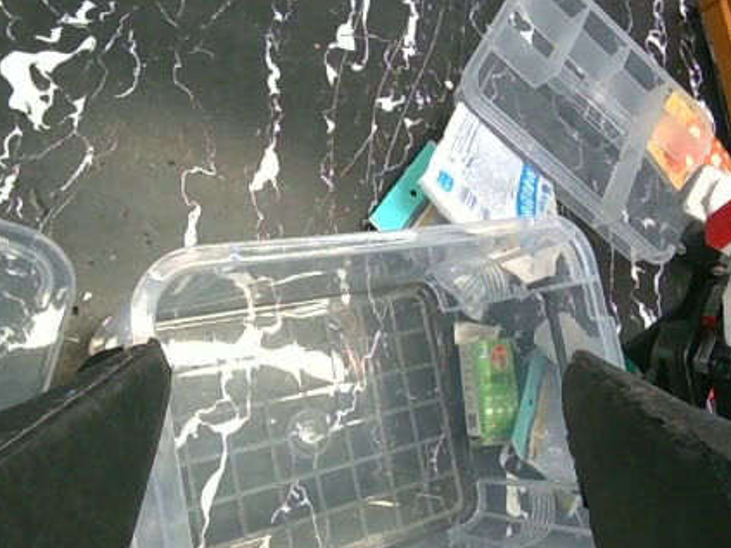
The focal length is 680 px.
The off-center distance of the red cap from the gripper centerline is one hundred sixty-five millimetres right.
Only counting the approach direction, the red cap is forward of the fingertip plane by one hundred thirty-six millimetres.
